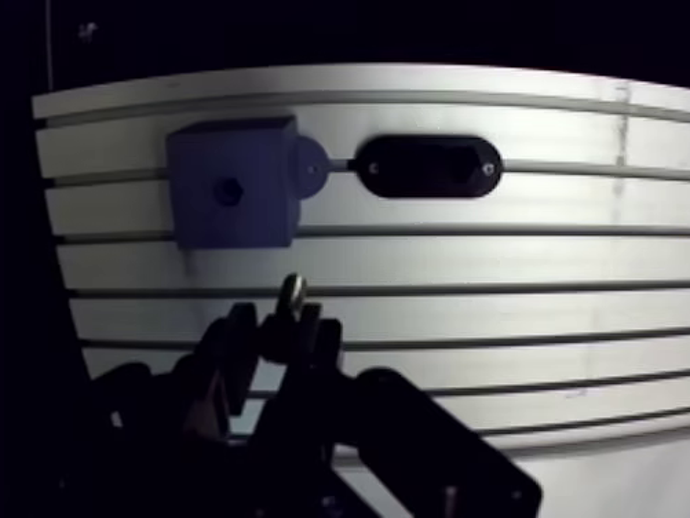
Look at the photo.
Q1. Please report the distance between the lens and pixel (225, 251). Reply in plain English.
A1. Relative to the camera, pixel (225, 251) sits at a depth of 0.407 m.

Q2. How far off is pixel (132, 132) from whoever took this picture? Reply in plain English.
A2. The depth of pixel (132, 132) is 0.373 m.

Q3. the depth at pixel (630, 175)? Reply in plain English.
A3. Pixel (630, 175) is at a depth of 0.377 m.

